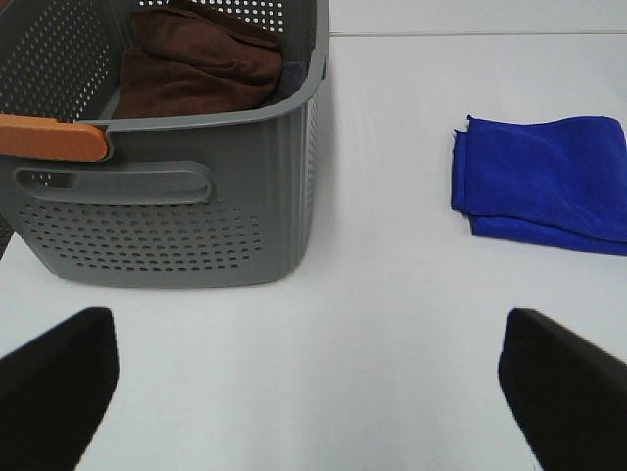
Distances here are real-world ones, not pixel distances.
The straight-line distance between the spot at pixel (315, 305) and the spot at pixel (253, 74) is 253 millimeters.
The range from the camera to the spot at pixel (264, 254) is 349 millimeters.
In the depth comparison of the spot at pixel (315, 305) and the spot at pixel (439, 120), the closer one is the spot at pixel (315, 305).
